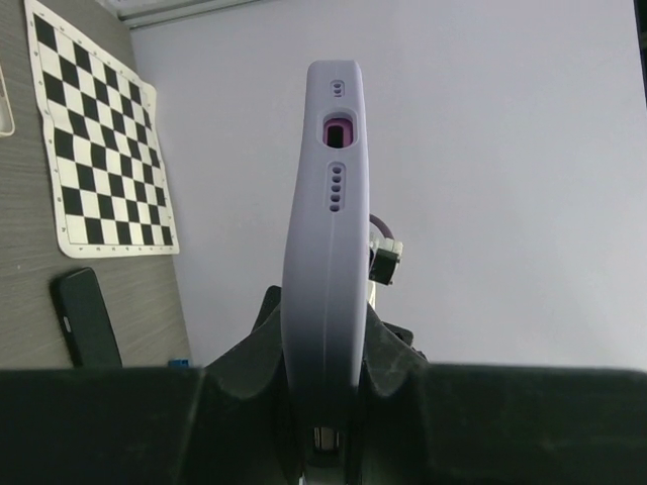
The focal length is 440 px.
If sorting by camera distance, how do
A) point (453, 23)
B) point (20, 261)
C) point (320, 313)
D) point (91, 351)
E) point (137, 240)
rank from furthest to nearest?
point (453, 23), point (137, 240), point (91, 351), point (20, 261), point (320, 313)

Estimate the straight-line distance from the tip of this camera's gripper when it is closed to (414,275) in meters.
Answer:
0.72

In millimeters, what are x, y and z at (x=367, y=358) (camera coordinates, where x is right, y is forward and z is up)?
(9, 85, -23)

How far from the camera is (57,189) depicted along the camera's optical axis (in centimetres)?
53.9

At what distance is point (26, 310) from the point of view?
0.46 metres

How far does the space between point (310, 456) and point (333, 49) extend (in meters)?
0.85

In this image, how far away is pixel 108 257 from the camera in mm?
628

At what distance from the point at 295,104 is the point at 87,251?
46.2cm

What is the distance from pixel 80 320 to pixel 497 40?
0.83 m

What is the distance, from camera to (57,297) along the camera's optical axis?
0.50m

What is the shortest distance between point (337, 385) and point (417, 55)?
0.85 meters

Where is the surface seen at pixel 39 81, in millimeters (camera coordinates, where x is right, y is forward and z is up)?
(-354, 545, 202)

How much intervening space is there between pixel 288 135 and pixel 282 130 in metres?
0.01

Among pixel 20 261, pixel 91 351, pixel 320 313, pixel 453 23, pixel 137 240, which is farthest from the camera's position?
pixel 453 23

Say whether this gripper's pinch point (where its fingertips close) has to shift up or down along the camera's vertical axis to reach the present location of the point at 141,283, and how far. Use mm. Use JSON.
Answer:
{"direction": "down", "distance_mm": 47}

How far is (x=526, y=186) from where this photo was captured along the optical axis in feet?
2.69

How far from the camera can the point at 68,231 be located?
1.800 ft

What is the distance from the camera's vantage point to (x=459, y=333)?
0.85 m

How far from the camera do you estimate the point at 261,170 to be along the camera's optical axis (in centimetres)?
85.7

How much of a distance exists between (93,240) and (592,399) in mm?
657

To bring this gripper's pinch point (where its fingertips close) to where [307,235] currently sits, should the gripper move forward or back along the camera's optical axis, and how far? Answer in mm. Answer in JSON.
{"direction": "back", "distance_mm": 75}

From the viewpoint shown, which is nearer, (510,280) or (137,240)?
(137,240)

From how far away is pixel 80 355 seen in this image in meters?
0.52

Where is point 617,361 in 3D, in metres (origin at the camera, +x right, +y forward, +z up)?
(0.570, 0.829, -0.230)

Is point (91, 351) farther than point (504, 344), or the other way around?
point (504, 344)

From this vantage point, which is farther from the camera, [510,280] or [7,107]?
[510,280]

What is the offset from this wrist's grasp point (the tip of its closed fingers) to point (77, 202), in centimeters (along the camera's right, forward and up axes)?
(-32.3, 42.7, 7.1)
